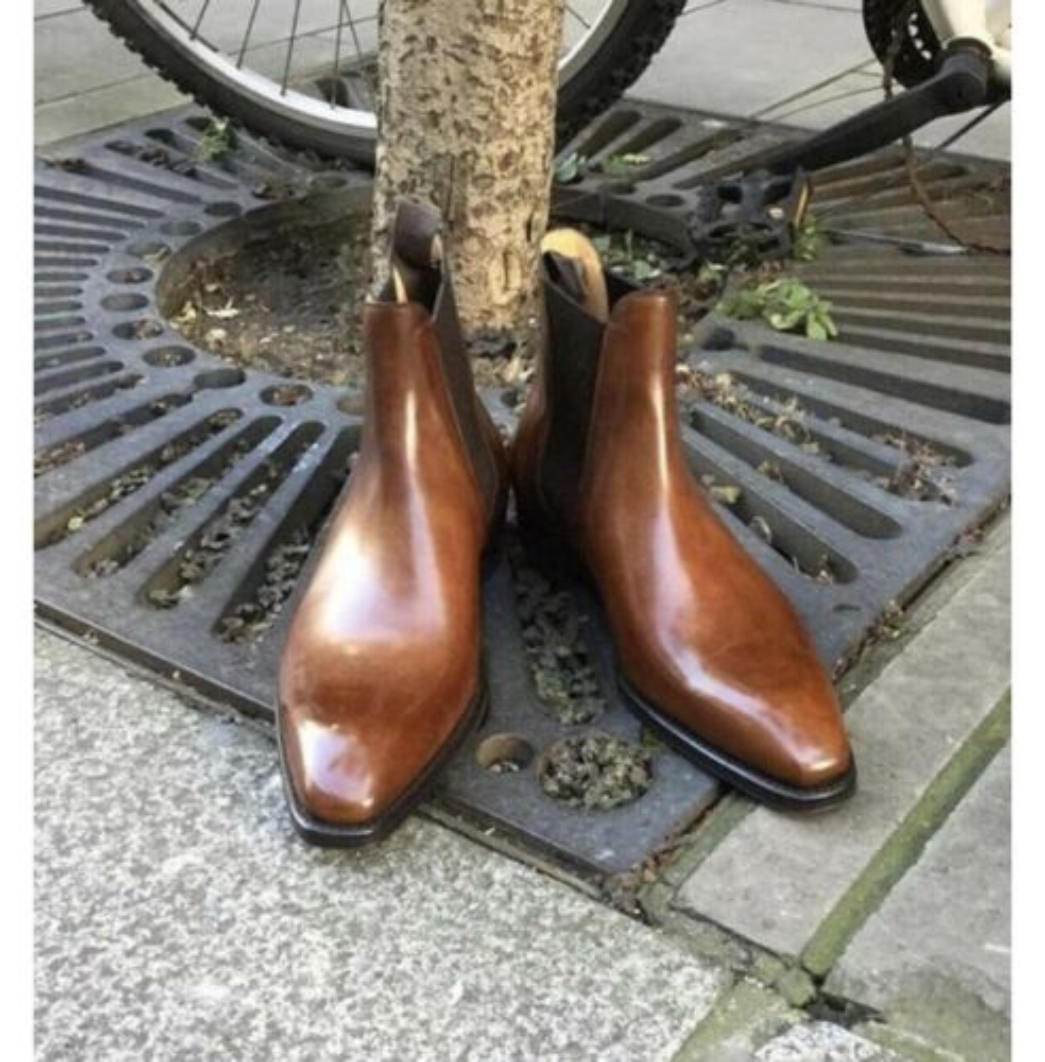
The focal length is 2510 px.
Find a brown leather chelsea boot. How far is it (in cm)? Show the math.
Location: (398, 568)
Opposite edges: (353, 842), (436, 217)
Span in pixels = √((436 − 353)² + (842 − 217)²) = 630 px
Real span ≈ 28.0 cm
Depth = focal length × real span / span in pixels = 2510 × 28.0 / 630 = 111.6 cm
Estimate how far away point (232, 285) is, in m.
1.649
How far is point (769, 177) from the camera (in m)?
1.664
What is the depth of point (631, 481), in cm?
115.1
